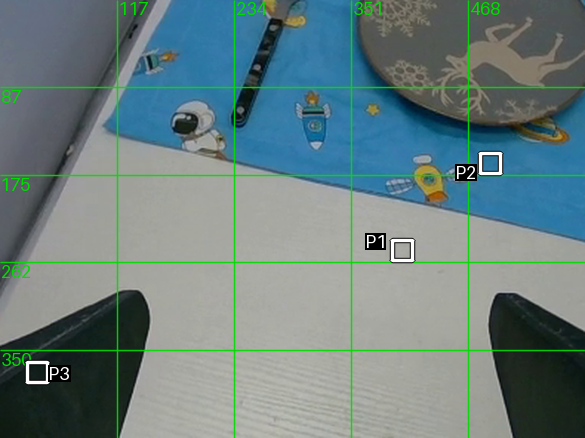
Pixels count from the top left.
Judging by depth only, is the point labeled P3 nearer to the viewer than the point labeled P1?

yep

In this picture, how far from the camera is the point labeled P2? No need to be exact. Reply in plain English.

Measured from the camera, the point labeled P2 is 45 cm away.

